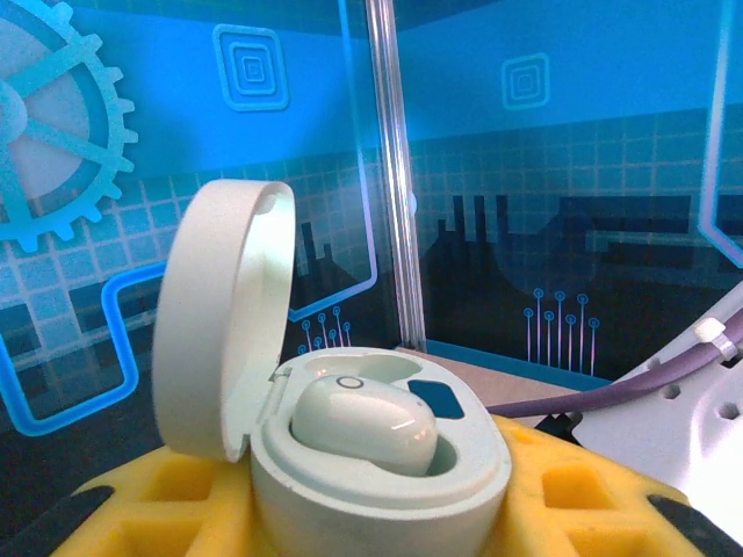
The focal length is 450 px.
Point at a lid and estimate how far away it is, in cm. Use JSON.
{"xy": [221, 312], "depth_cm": 4.7}
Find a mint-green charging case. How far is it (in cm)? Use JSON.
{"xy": [382, 476], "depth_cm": 5.4}
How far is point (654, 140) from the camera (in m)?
0.60
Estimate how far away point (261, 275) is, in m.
0.09
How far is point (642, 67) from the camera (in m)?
0.59
